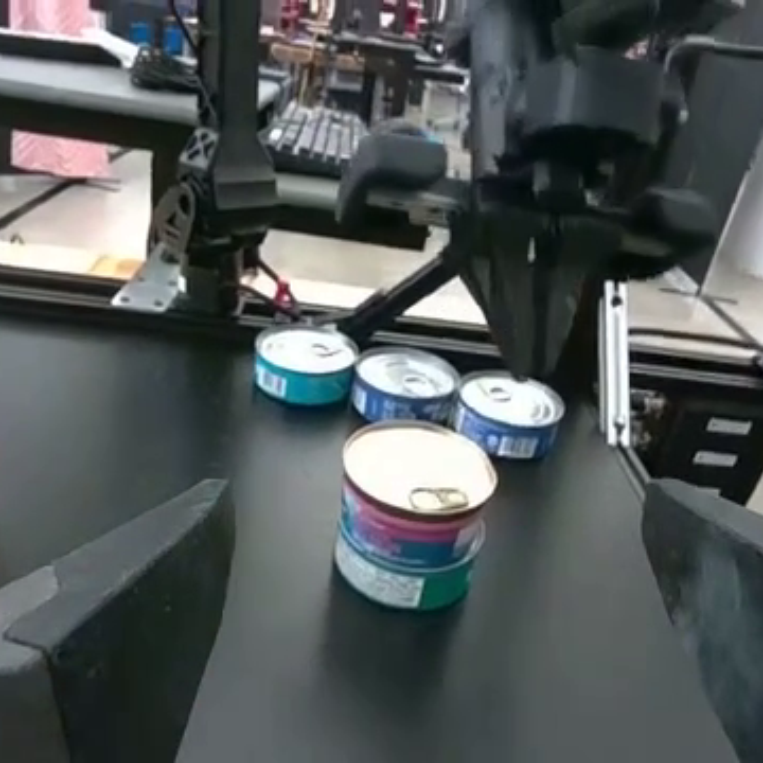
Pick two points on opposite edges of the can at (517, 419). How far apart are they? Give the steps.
True size ≈ 8.0 cm
Opposite edges: (456, 401), (555, 431)
Apparent size = √((555 - 456)² + (431 - 401)²) = 103 px
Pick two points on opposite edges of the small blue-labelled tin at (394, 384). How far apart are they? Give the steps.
True size ≈ 8.5 cm
Opposite edges: (352, 384), (456, 384)
Apparent size = 456 - 352 = 104 px
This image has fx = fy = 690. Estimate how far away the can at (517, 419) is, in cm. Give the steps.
Distance from the camera = focal length × true size / apparent size = 690 × 8.0 / 103 = 53.6 cm
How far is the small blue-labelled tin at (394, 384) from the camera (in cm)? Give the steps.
Distance from the camera = focal length × true size / apparent size = 690 × 8.5 / 104 = 56.4 cm
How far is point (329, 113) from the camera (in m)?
1.302
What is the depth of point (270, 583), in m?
0.386
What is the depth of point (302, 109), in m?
1.293
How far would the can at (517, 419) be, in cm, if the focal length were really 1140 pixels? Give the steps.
Distance from the camera = focal length × true size / apparent size = 1140 × 8.0 / 103 = 88.5 cm
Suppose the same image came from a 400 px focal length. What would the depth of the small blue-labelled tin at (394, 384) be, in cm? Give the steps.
Distance from the camera = focal length × true size / apparent size = 400 × 8.5 / 104 = 32.7 cm
